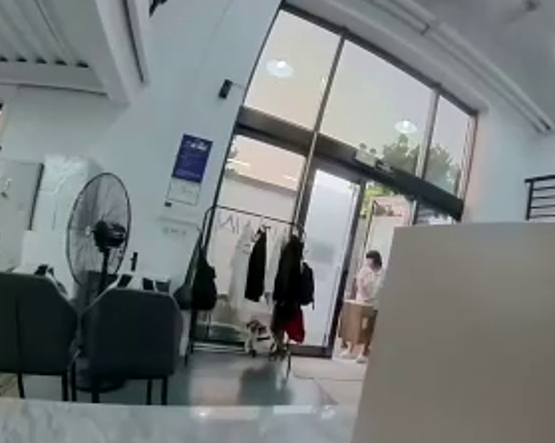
The depth of the spot at pixel (x=321, y=344) is 355 cm.
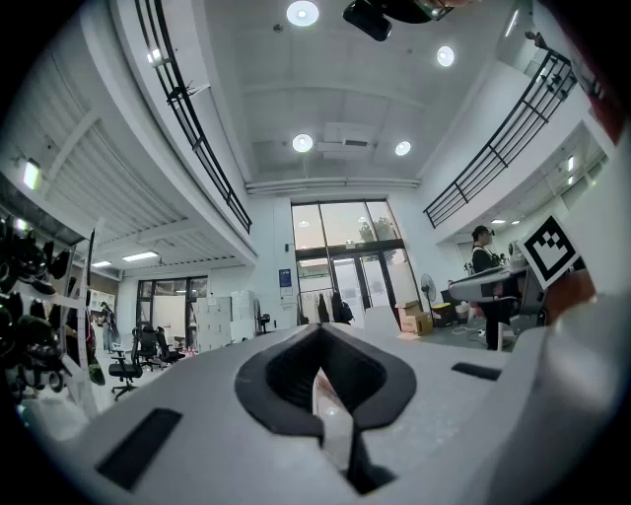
The depth of the spot at pixel (x=264, y=142) is 372 cm.
